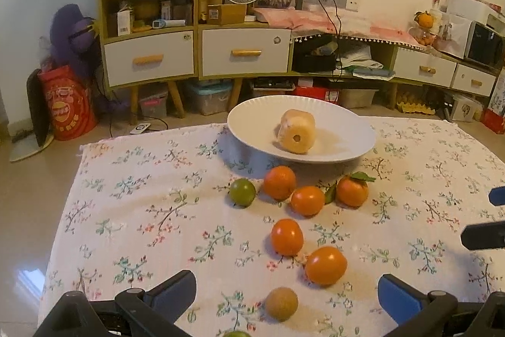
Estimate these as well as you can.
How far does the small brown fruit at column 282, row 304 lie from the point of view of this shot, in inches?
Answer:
Estimated at 8.2 inches.
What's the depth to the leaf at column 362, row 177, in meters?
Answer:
The depth is 0.318 meters.
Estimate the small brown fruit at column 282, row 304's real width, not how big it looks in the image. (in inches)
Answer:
Approximately 1.1 inches.
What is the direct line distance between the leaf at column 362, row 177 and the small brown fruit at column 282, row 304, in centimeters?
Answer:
About 18.0 centimeters apart.
